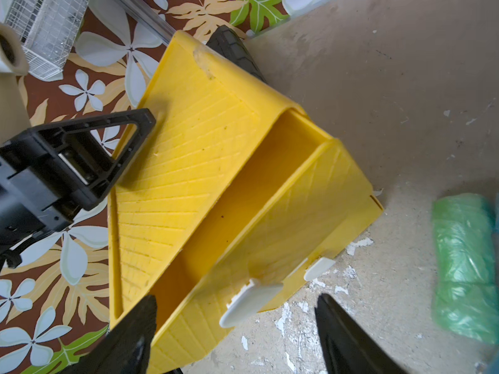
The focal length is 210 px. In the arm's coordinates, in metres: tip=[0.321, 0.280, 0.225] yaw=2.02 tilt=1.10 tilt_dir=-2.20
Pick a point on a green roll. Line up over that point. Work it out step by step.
Green roll: pixel (465, 308)
Going straight down, the gripper lands at: (365, 298)
Offset right in the image ≈ 0.078 m
Offset up in the image ≈ -0.004 m
Image right, in the arm's axes = (cos(yaw), sin(yaw)) = (cos(2.02), sin(2.02)) = (-0.434, 0.901)
Image up, in the arm's axes = (-sin(yaw), cos(yaw)) = (-0.901, -0.434)
Move = offset right × image right + offset up × image up = 0.078 × (-0.434, 0.901) + (-0.004) × (-0.901, -0.434) = (-0.030, 0.072) m
Goal = tip + move = (0.321, 0.280) + (-0.030, 0.072) = (0.291, 0.352) m
Distance to move = √((-0.030)² + 0.072²) = 0.078 m
Lined up to begin with (within 0.02 m)? 0.078 ≥ 0.02, so no
